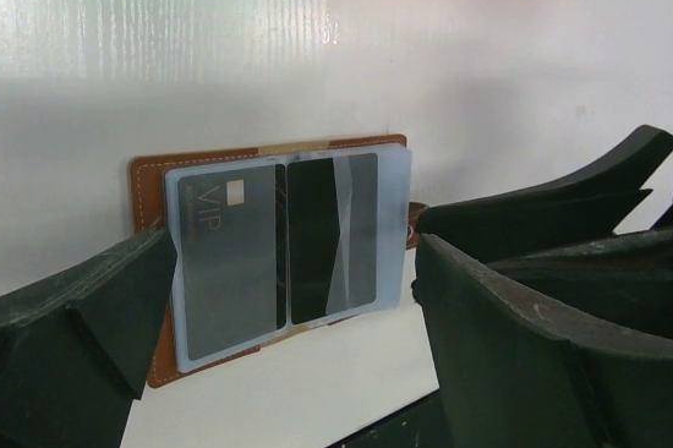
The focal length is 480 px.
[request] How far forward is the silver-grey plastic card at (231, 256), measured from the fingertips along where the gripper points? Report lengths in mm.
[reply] 32 mm
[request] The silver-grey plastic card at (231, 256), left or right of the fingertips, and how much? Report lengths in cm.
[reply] 3.1 cm left
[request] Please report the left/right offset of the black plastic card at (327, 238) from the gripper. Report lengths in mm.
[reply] 14 mm right
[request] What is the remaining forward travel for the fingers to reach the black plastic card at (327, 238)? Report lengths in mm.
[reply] 55 mm
